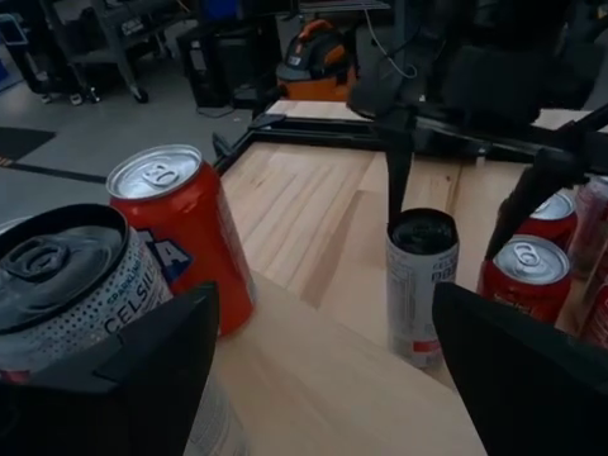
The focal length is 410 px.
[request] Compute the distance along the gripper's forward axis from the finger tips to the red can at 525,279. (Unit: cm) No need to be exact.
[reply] About 18 cm
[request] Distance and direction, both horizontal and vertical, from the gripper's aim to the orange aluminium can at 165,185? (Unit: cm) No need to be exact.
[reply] 8 cm left, then 0 cm up
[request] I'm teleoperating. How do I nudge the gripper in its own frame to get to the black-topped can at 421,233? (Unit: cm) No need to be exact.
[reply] 9 cm right, then 6 cm down, then 20 cm forward
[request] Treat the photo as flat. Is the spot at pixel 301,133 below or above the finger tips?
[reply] Above
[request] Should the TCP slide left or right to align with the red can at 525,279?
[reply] Right
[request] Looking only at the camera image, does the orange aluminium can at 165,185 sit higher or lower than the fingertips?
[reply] Higher
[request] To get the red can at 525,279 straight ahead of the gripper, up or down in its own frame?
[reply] Down
